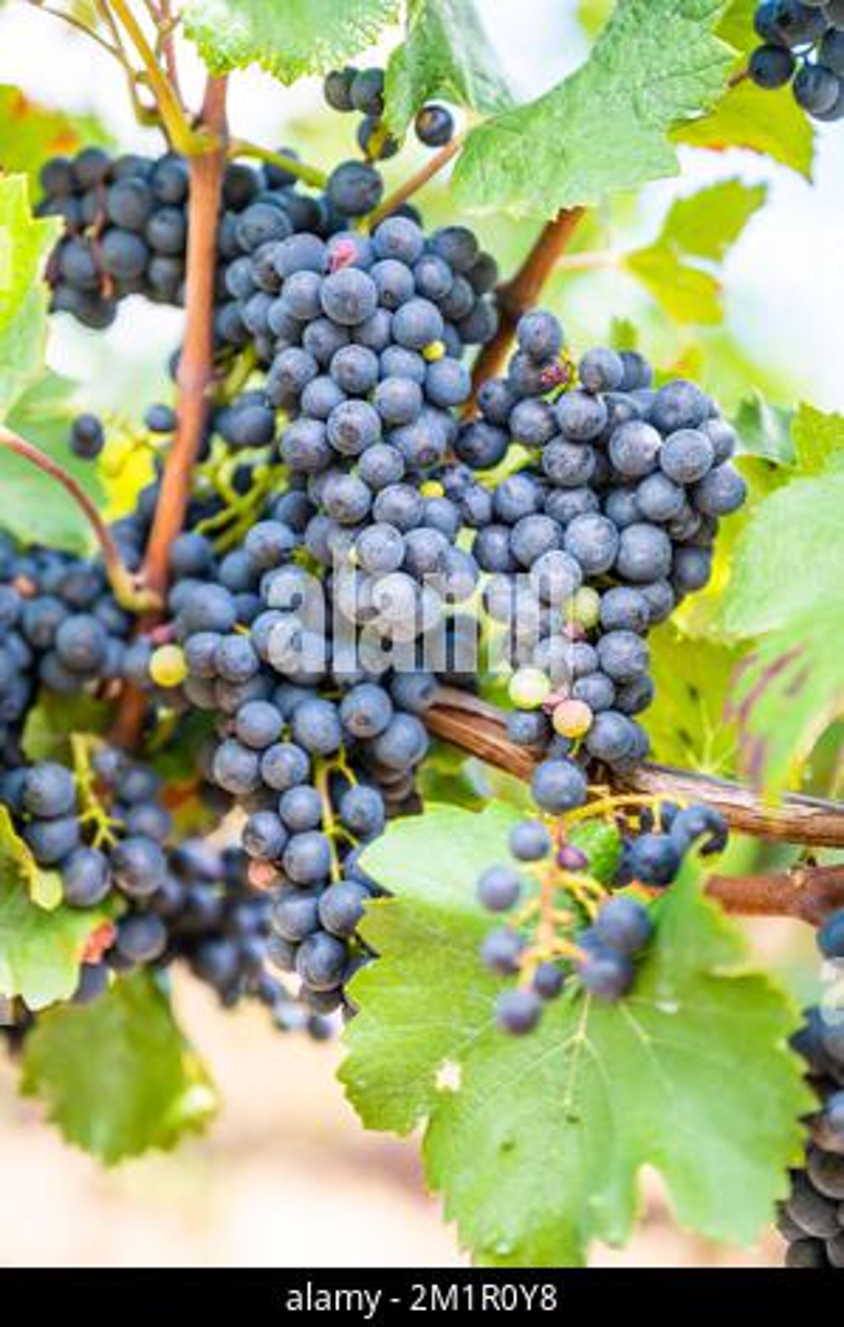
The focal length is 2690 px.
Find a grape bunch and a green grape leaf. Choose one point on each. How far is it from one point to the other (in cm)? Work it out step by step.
Grape bunch: pixel (591, 537), depth ≈ 67.6 cm
Green grape leaf: pixel (568, 1074), depth ≈ 63.9 cm
Difference across the image ≈ 12.9 cm
Depth difference = 67.6 - 63.9 = 3.7 cm
Distance = √(difference across the image² + depth difference²) = √(12.9² + 3.7²) = 13.4 cm
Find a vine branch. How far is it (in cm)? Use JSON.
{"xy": [190, 374], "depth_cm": 76.1}
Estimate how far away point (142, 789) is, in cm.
77.8
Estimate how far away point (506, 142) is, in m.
0.692
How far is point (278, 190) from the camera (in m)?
0.758
